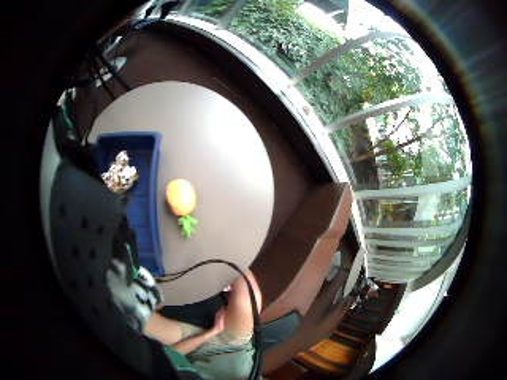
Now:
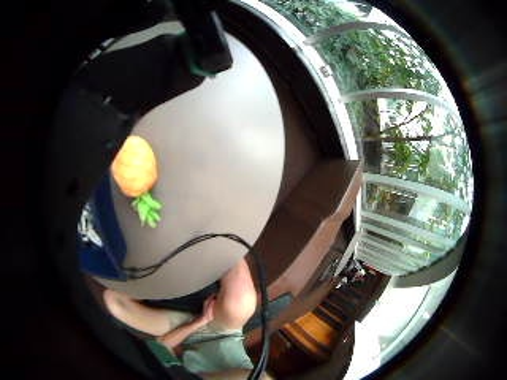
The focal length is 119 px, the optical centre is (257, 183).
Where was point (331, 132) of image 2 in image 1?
[318, 162]
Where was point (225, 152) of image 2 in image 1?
[234, 189]
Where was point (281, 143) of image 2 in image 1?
[270, 180]
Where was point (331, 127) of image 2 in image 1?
[318, 158]
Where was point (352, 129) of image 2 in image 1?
[339, 155]
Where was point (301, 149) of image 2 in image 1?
[294, 180]
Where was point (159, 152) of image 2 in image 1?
[197, 188]
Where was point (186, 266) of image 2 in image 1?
[205, 271]
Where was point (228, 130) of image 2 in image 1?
[235, 175]
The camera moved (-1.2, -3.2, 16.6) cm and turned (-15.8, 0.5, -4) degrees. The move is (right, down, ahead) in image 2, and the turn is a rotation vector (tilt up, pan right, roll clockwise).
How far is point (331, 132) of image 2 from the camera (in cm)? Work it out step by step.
Same point in image 1: (318, 162)
Lens distortion: too large to triangulate
Depth ~ 104.8 cm
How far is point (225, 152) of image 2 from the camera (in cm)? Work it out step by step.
Same point in image 1: (234, 189)
Lens distortion: small
With the camera's turn undone = (234, 189) rotated by (15.8, -0.5, 4) degrees = (233, 154)
Parallax in x = 233 - 225 = 8 px, too small to triangulate
Depth ~ 27.7 cm
